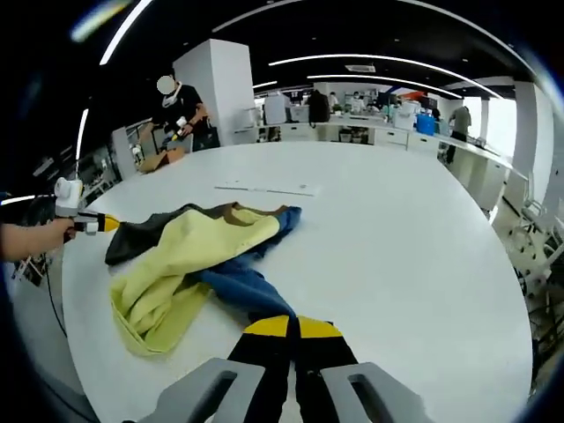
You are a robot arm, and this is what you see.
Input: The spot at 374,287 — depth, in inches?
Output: 7.6 inches
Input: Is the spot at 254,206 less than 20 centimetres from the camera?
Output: Nope
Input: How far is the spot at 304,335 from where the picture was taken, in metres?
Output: 0.085 metres
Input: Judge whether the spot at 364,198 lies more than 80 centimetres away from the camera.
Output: Nope
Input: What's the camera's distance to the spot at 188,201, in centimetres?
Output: 45.2 centimetres
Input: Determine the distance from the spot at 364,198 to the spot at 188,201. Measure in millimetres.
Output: 441 millimetres
